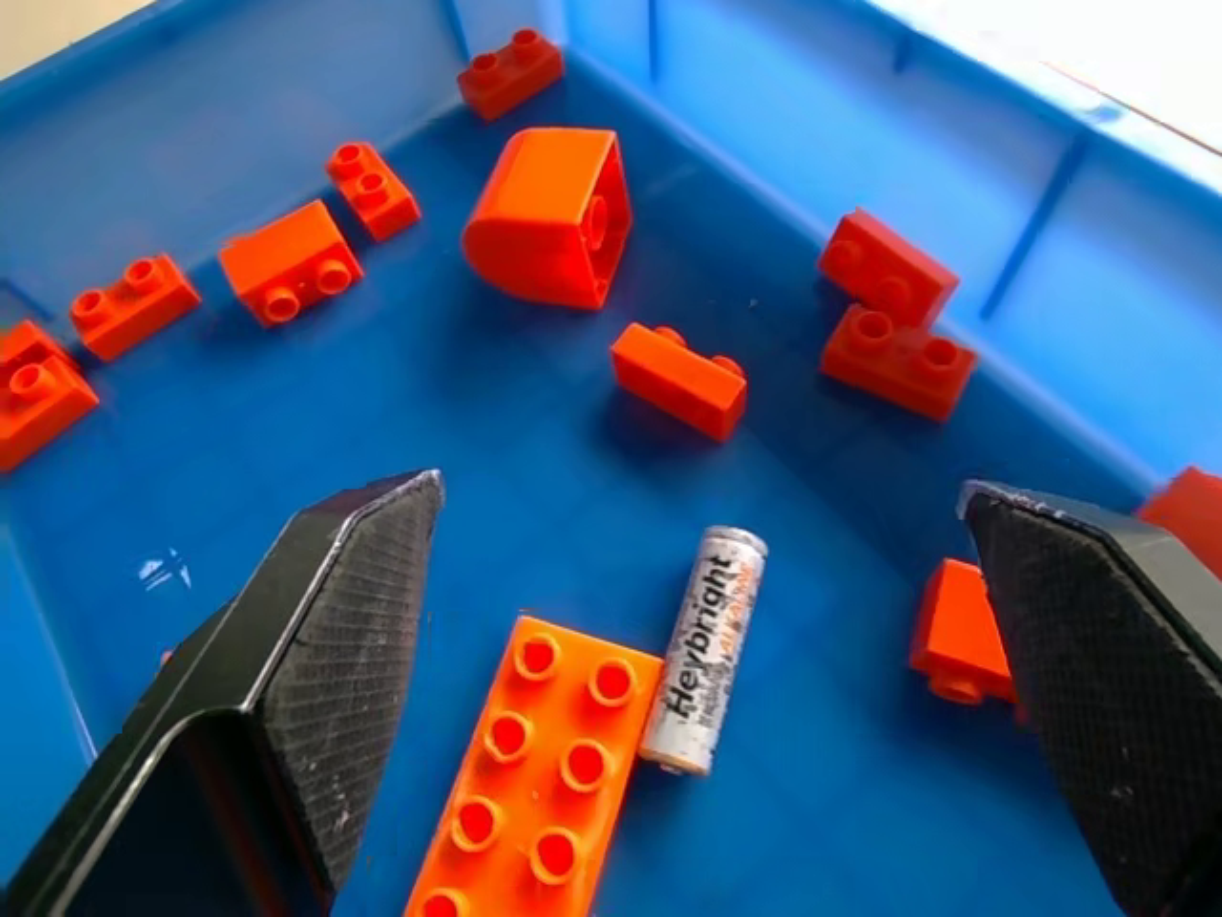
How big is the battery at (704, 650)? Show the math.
Actual size ≈ 4.8 cm
Edges: (672, 769), (738, 527)
Size in the image = √((738 − 672)² + (769 − 527)²) = 251 px
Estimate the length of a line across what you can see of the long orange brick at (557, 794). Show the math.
Actual size ≈ 3.1 cm
Edges: (462, 764), (620, 815)
Size in the image = √((620 − 462)² + (815 − 764)²) = 166 px
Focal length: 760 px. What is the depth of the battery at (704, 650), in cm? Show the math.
Distance = focal length × actual size ÷ size in the image = 760 × 4.8 ÷ 251 = 14.5 cm
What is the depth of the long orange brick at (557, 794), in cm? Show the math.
Distance = focal length × actual size ÷ size in the image = 760 × 3.1 ÷ 166 = 14.2 cm
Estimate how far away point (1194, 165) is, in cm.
12.7
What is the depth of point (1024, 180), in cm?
14.9
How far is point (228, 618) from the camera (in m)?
0.065
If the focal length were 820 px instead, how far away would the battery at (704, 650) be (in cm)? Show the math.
Distance = focal length × actual size ÷ size in the image = 820 × 4.8 ÷ 251 = 15.7 cm
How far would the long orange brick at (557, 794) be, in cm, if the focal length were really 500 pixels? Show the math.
Distance = focal length × actual size ÷ size in the image = 500 × 3.1 ÷ 166 = 9.3 cm
